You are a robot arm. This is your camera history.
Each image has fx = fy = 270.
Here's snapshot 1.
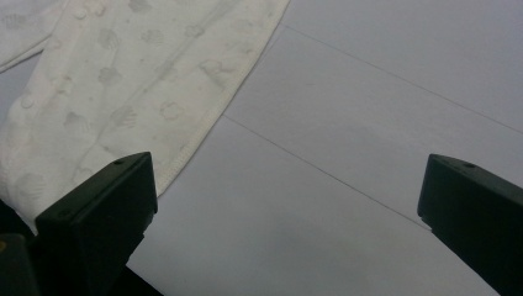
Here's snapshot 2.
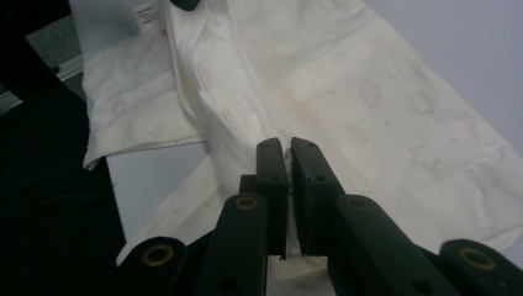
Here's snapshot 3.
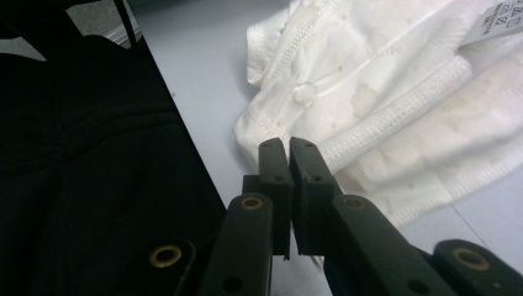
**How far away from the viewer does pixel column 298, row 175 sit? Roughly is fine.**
Approximately 3 inches

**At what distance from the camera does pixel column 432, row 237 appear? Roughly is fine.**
Approximately 5 inches

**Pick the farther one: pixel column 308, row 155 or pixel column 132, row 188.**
Pixel column 132, row 188

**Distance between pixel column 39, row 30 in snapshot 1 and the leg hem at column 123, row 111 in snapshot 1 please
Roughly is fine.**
Approximately 4 inches

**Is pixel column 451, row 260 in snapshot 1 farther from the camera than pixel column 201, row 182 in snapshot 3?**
No

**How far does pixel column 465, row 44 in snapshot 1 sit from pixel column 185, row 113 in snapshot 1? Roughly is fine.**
Approximately 9 inches

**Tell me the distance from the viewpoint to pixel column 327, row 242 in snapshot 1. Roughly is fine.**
Approximately 6 inches

